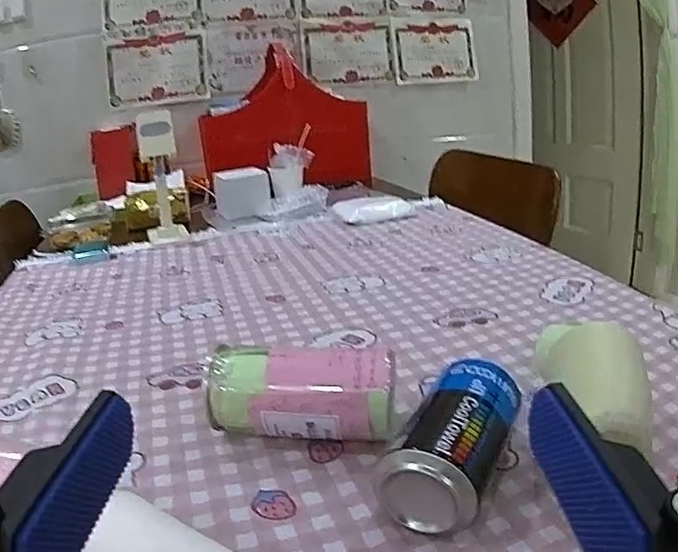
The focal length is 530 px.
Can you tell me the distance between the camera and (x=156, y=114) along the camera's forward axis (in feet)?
2.86

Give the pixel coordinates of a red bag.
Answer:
(289,132)

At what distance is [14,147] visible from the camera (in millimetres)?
1201

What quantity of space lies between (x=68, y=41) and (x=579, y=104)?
2.11 meters

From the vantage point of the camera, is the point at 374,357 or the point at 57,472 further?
the point at 374,357

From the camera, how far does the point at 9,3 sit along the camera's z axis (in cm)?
107.0

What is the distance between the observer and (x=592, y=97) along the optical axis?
2.14 metres

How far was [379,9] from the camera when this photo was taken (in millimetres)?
1397

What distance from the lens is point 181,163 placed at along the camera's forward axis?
1.36 m

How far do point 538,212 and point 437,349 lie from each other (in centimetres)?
55.5

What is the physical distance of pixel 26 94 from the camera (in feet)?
3.83

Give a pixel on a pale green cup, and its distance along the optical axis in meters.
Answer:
(599, 370), 0.312 meters

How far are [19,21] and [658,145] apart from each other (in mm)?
2375

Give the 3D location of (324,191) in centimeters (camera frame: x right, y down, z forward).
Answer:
(-2.8, -16.2, 101.0)

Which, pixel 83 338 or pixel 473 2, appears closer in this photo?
pixel 83 338

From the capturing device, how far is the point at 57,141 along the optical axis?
123.8 cm

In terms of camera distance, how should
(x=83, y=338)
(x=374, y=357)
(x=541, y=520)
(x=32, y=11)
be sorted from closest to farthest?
1. (x=541, y=520)
2. (x=374, y=357)
3. (x=83, y=338)
4. (x=32, y=11)

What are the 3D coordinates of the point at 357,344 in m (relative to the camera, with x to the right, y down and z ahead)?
(0.019, 0.068, 0.526)

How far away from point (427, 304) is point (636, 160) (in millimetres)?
1992
